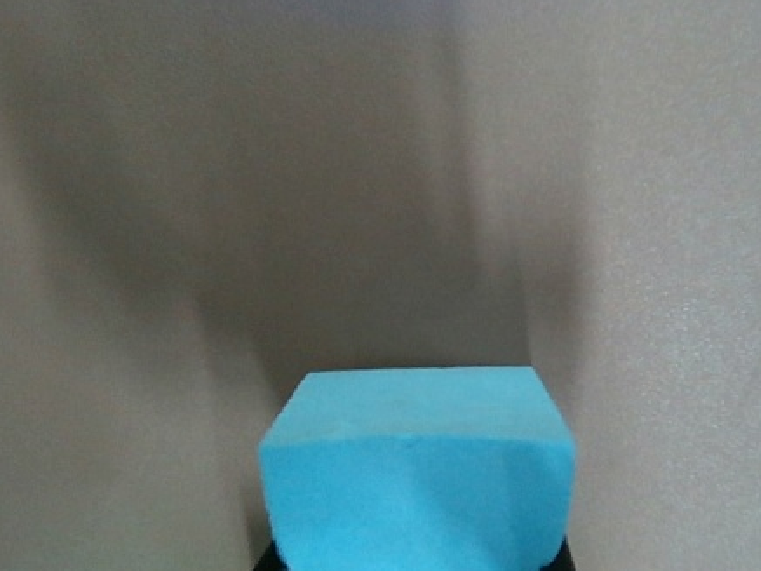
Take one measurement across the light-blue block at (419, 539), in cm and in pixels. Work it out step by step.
True span: about 5.5 cm
Endpoints: (277, 544), (562, 534)
Span in the image = sqrt((562 - 277)^2 + (544 - 534)^2) = 285 px
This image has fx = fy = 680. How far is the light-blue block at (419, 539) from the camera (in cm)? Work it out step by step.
Depth = focal length * true span / span in the image = 680 * 5.5 / 285 = 13.1 cm
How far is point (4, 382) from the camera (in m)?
0.201
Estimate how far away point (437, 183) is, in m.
0.171
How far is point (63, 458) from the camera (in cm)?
20.7
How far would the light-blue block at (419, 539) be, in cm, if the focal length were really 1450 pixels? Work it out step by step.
Depth = focal length * true span / span in the image = 1450 * 5.5 / 285 = 28.0 cm
